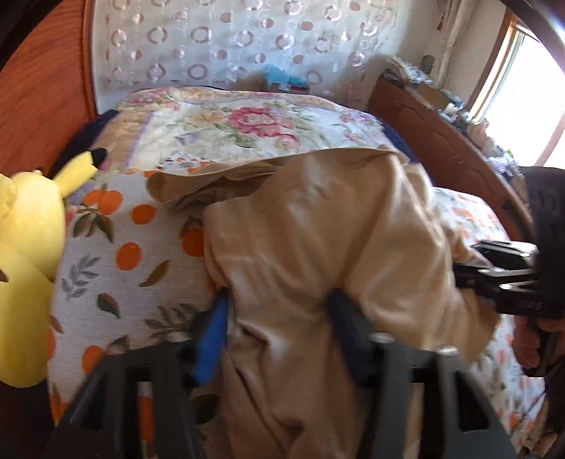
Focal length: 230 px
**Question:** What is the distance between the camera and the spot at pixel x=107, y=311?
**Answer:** approx. 0.09 m

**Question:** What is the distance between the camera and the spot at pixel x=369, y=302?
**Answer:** approx. 0.10 m

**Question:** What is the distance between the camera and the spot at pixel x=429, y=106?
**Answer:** approx. 1.24 m

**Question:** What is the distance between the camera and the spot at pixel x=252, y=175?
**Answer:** approx. 0.14 m

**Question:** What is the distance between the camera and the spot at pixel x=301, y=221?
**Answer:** approx. 0.12 m

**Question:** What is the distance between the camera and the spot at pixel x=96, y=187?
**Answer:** approx. 0.14 m

